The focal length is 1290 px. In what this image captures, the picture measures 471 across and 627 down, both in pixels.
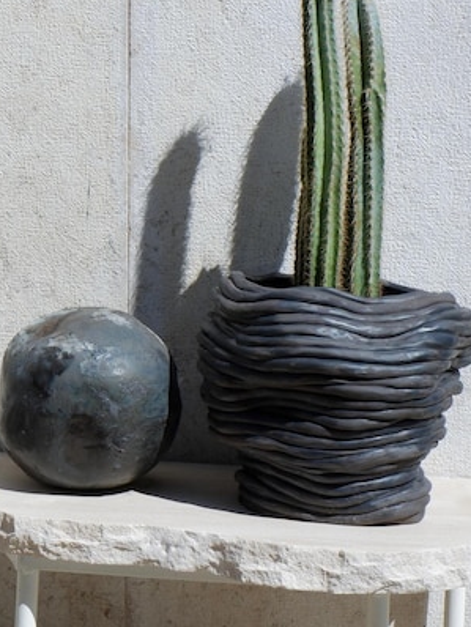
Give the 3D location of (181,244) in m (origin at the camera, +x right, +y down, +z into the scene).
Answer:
(-0.13, -0.16, 3.02)

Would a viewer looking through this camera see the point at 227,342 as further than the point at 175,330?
No

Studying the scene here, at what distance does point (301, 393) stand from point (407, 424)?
23 centimetres

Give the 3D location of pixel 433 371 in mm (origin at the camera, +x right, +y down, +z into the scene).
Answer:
(388, 112, 2532)

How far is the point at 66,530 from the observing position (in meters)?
2.55

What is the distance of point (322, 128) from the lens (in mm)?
2586

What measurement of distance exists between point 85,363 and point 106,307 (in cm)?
27

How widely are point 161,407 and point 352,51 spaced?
2.74 feet

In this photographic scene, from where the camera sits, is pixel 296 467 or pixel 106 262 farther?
pixel 106 262

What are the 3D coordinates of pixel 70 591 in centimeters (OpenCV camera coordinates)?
(-41, 69, 318)

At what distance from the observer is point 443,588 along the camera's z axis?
7.96 feet

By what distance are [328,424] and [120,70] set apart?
1.04 metres

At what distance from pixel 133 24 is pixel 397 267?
0.83 meters

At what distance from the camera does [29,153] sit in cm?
310

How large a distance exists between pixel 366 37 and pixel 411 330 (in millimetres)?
596

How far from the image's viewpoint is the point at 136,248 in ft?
9.99

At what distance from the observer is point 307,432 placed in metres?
2.51

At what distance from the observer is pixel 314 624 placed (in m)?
3.00

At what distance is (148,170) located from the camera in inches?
119

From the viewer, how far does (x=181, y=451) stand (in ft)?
10.1
